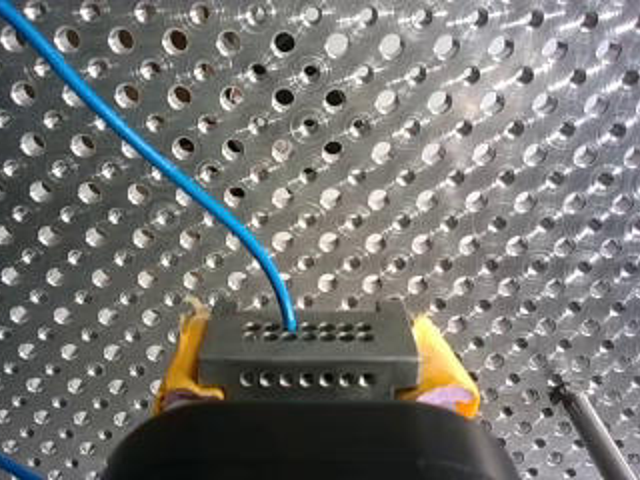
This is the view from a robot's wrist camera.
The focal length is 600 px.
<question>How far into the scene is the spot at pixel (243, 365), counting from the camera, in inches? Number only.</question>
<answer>4.5</answer>
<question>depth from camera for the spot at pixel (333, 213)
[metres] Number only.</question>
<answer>0.254</answer>
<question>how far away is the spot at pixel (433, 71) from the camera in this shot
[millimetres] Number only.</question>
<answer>231</answer>
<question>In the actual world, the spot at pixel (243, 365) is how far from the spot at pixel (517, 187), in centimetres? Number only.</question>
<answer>17.2</answer>
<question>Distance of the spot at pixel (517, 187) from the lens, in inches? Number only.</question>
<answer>9.9</answer>
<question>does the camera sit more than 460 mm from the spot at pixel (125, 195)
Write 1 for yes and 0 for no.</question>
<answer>0</answer>
